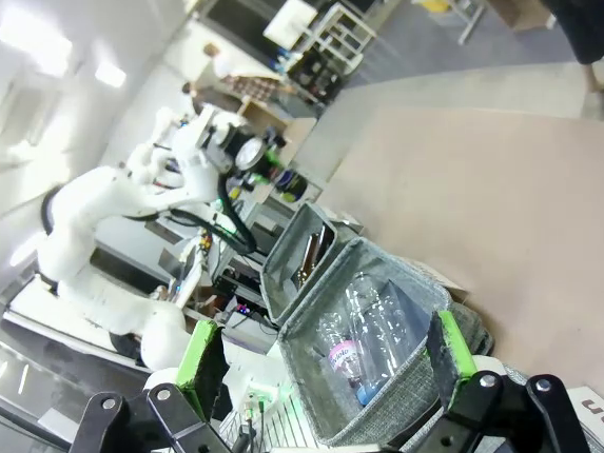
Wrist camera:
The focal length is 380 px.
Hey, which is nearer the camera, the spot at pixel (x=456, y=36) or the spot at pixel (x=501, y=102)?
=> The spot at pixel (x=501, y=102)
Hey, which is nearer the camera, the spot at pixel (x=376, y=132) or the spot at pixel (x=335, y=377)?
=> The spot at pixel (x=335, y=377)
Hey, which is nearer the camera, the spot at pixel (x=451, y=426) or the spot at pixel (x=269, y=148)?
=> The spot at pixel (x=451, y=426)
Distance of the spot at pixel (x=335, y=377) relative to the spot at pixel (x=33, y=221)? Roughly is fine.
=> 426 cm
If you stretched a string from the spot at pixel (x=456, y=36) straight to the spot at pixel (x=376, y=132), how long would it be? Roughly is fine.
=> 260 cm
